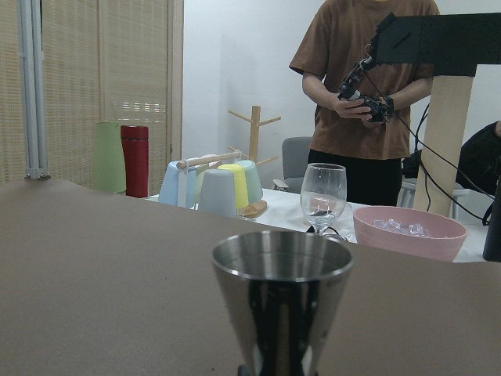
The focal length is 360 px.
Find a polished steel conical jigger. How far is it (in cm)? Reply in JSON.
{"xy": [296, 295], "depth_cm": 10.2}
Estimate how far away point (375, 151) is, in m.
1.331
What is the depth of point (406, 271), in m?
0.432
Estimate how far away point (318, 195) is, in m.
0.587
